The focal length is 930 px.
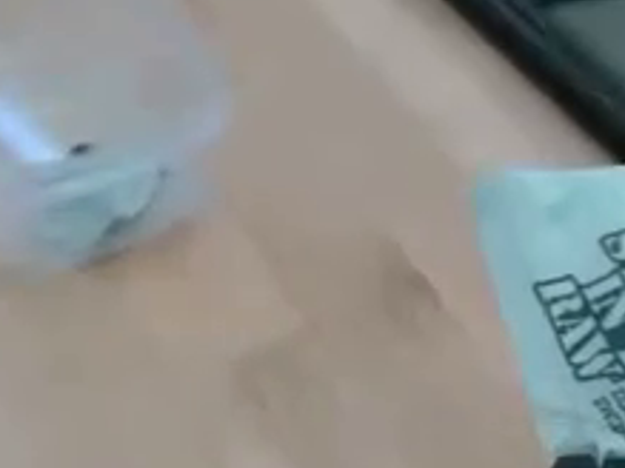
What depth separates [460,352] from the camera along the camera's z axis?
306 mm

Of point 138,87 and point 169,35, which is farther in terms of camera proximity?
point 169,35

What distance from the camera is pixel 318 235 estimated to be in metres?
0.344

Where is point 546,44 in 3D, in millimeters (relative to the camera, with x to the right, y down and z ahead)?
(108, -88, 426)

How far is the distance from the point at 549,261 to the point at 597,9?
2267mm

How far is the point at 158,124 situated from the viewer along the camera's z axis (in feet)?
1.265

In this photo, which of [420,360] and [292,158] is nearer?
[420,360]

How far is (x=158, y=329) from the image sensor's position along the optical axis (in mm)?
308

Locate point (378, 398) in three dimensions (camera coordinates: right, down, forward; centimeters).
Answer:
(2.1, 5.2, 29.0)

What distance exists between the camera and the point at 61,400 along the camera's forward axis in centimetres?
28.6

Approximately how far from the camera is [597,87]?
0.401 m

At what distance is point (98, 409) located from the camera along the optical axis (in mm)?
283

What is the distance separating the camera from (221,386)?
0.291 meters

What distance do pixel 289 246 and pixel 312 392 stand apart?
66mm

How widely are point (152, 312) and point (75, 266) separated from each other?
0.033 m

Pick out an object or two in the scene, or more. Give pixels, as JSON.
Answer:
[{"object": "clear shallow tub", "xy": [18, 89]}]

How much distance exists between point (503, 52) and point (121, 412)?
10.19 inches
